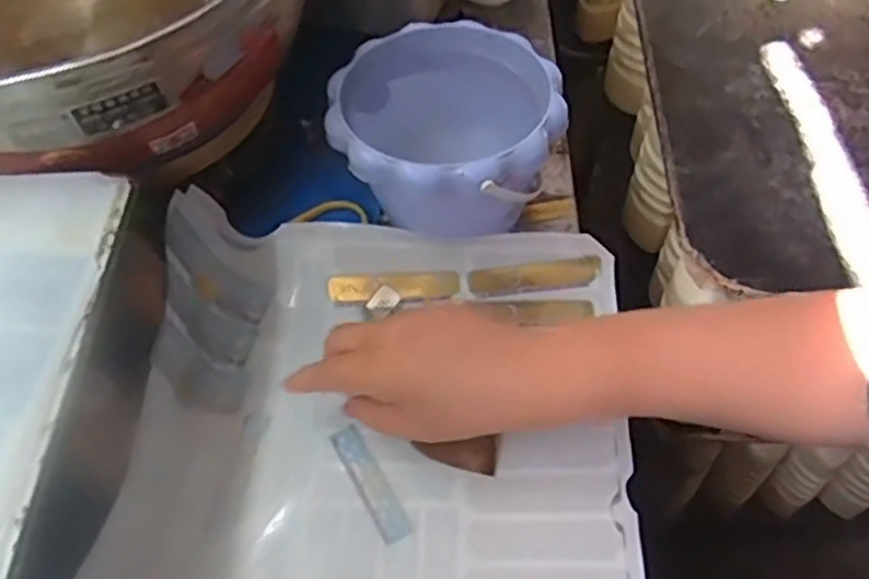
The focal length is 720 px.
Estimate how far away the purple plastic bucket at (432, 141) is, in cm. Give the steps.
Edges: (323, 123), (568, 123)
True span ≈ 17.8 cm
Span in pixels = 568 - 323 = 245 px
Distance from the camera = focal length · true span / span in pixels = 720 · 17.8 / 245 = 52.3 cm
